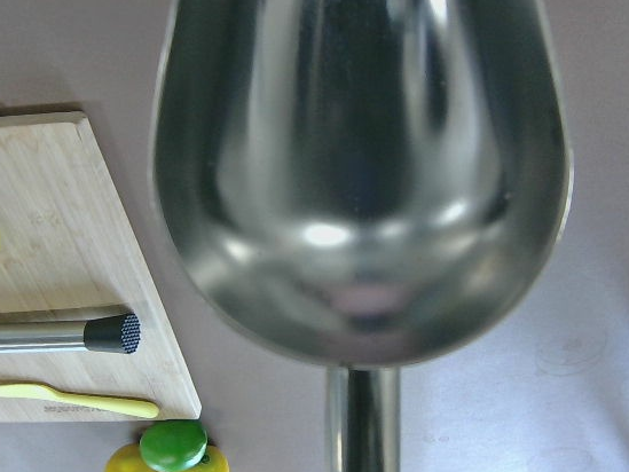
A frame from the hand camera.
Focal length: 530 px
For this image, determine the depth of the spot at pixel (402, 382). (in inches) 19.9in.
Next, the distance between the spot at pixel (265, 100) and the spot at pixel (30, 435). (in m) 0.592m.
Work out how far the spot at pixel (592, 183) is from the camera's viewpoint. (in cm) 35.8cm.
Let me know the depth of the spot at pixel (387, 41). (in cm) 16.0cm.
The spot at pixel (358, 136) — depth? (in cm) 15.6cm.
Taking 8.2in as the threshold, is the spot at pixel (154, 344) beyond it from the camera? Yes.
